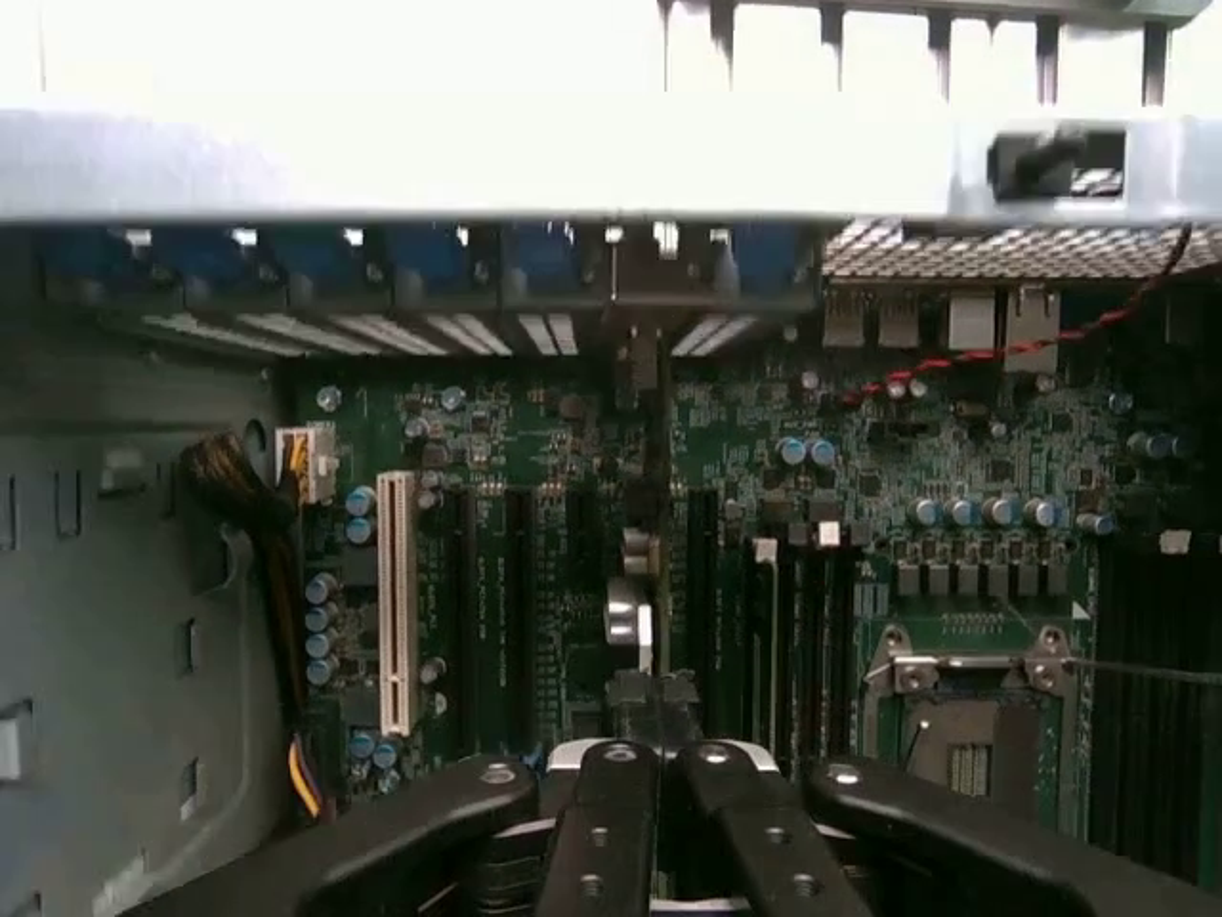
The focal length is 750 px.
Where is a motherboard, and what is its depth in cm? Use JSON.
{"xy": [867, 562], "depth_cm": 25.9}
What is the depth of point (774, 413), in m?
0.256
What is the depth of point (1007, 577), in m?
0.252
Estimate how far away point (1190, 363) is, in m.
0.258
